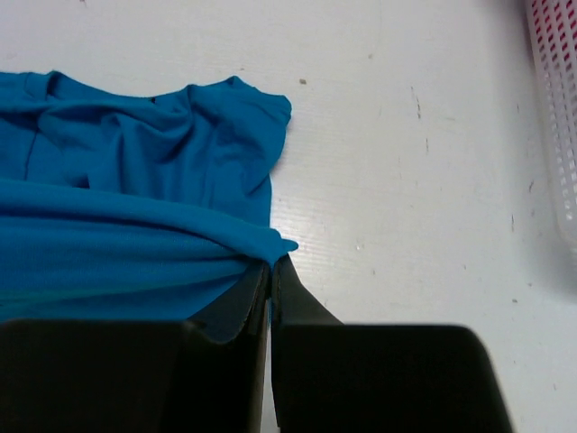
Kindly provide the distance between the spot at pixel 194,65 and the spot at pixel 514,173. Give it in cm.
about 30.9cm
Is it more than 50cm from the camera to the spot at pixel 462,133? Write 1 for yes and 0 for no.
0
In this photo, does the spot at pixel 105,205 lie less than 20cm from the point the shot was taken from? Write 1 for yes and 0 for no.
1
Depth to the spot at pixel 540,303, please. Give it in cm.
about 30.3cm
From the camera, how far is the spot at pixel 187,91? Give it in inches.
about 11.0in
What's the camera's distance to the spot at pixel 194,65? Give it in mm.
about 309mm
